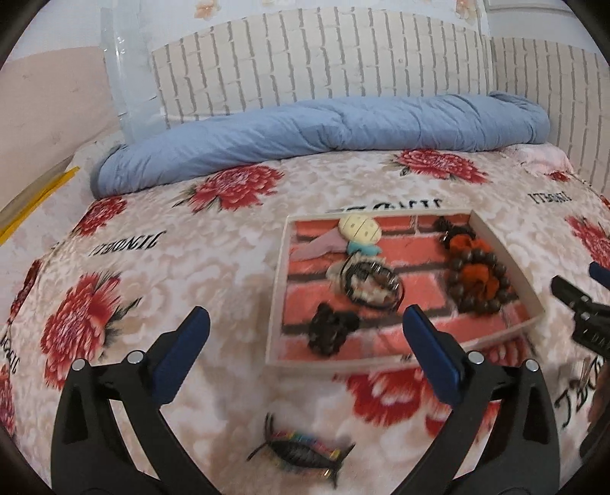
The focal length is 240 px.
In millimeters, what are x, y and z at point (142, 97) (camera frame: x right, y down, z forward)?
(-831, -740, 811)

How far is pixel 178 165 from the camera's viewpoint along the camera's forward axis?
653mm

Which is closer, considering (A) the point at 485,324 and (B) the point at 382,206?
(A) the point at 485,324

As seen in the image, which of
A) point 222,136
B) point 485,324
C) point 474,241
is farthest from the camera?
point 222,136

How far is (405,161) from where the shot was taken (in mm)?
601

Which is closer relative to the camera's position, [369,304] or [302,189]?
[369,304]

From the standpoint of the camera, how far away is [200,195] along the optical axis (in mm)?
566

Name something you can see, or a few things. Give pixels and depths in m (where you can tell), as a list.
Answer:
- black hair tie (331, 332)
- cream plush clip (360, 229): 0.312 m
- rolled blue duvet (323, 133): 0.648 m
- yellow strip (34, 202)
- black cord bracelet (371, 284)
- shallow white tray (277, 289): 0.254 m

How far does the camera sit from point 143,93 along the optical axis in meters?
0.802

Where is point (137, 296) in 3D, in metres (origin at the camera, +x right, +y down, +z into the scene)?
(-0.268, 0.086, 0.302)

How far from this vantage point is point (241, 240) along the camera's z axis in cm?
38.4

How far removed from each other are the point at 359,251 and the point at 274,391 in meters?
0.194

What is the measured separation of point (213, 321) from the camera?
0.843 ft

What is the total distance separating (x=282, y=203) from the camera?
473mm

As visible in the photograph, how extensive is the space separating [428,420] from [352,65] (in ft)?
3.943

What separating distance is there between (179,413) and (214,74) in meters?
1.192

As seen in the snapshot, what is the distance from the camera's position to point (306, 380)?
0.199 metres

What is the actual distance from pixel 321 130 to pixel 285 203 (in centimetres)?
32.1
